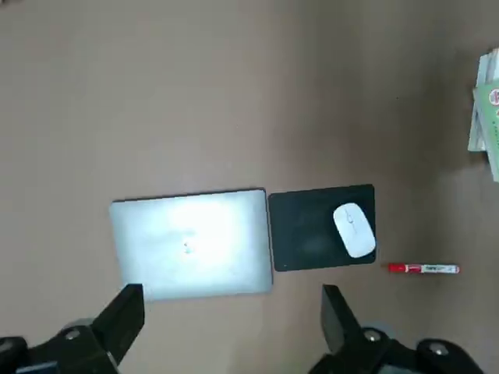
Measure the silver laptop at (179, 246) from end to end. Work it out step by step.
Real size ≈ 30.4 cm
Opposite edges: (117, 252), (268, 240)
Apparent size = √((268 - 117)² + (252 - 240)²) = 151 px
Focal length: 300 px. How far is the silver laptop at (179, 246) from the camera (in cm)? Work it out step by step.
Depth = focal length × real size / apparent size = 300 × 30.4 / 151 = 60.4 cm
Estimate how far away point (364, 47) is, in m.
0.545
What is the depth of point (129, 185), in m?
0.588
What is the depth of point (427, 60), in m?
0.549
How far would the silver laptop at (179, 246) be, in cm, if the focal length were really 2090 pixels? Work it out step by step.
Depth = focal length × real size / apparent size = 2090 × 30.4 / 151 = 420.8 cm
